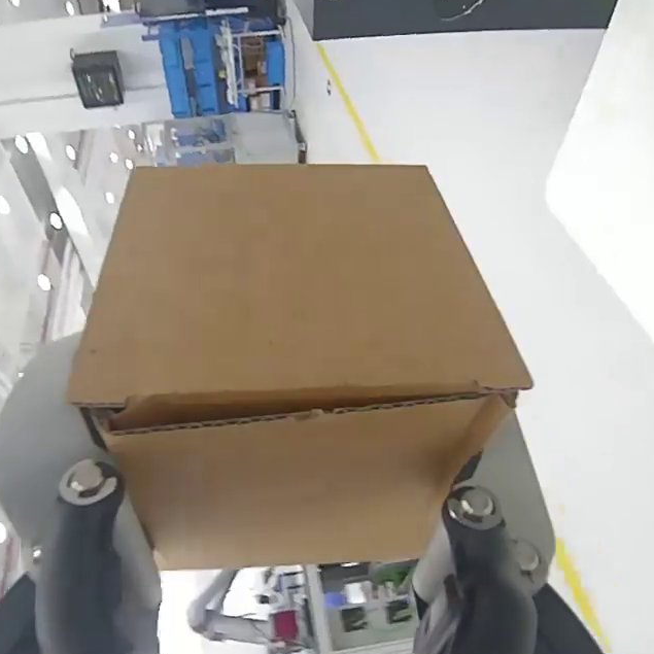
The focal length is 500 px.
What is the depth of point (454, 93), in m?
2.321
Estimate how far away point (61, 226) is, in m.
8.125
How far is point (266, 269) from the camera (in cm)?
10.4
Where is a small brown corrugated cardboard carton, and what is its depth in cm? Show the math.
Pixel: (298, 355)
Edges: (73, 371), (519, 355)
Span in the image = sqrt((519 - 73)^2 + (371 - 355)^2) = 446 px
Physical span: about 8.2 cm
Depth = focal length * physical span / span in the image = 500 * 8.2 / 446 = 9.2 cm
